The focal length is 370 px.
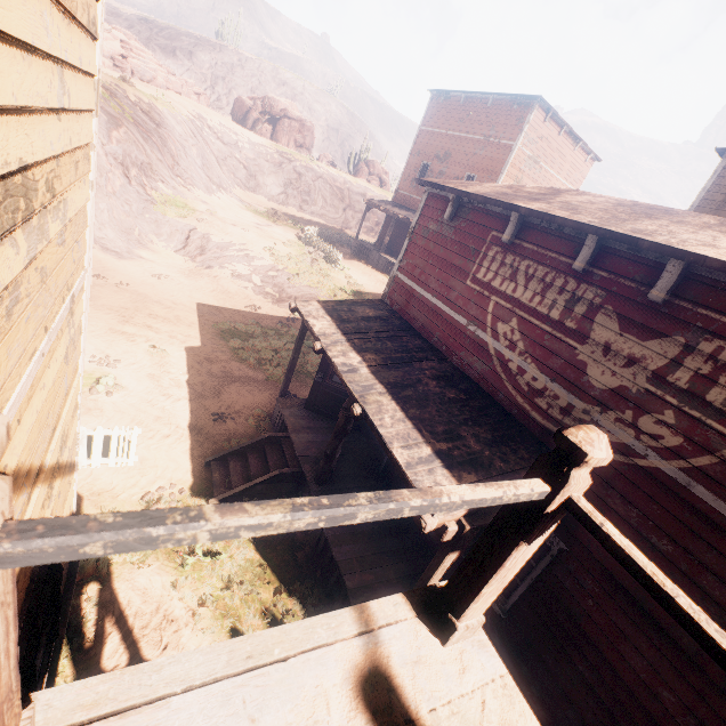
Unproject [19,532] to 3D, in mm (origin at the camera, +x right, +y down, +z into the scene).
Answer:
(-549, 271, 586)

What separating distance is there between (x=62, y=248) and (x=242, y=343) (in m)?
11.5

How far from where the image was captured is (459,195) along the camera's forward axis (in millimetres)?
7158

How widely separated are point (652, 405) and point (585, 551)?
2.07 m

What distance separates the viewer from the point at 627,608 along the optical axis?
14.0 feet

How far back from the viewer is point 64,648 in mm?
4720

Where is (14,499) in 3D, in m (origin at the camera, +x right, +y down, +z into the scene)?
(-1.84, 0.72, 1.93)

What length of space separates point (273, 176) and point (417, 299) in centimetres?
3632

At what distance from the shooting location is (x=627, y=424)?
4497mm

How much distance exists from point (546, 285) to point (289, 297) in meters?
14.2

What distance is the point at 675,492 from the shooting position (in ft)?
13.2

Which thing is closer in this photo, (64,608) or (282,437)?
(64,608)

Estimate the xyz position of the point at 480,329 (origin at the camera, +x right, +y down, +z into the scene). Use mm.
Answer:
(2125, -612, 6626)

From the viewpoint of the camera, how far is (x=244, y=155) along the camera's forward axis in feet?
123

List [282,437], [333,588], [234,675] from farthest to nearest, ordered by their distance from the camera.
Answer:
[282,437] → [333,588] → [234,675]

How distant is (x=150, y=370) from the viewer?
34.0ft

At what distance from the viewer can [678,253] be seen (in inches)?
159

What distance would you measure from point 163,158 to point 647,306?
26.9 meters

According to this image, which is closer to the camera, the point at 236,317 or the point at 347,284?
the point at 236,317

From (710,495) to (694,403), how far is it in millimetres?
957

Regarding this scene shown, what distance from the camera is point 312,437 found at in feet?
28.9

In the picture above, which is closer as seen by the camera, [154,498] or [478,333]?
[478,333]

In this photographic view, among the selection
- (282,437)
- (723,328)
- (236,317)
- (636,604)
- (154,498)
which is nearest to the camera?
(723,328)
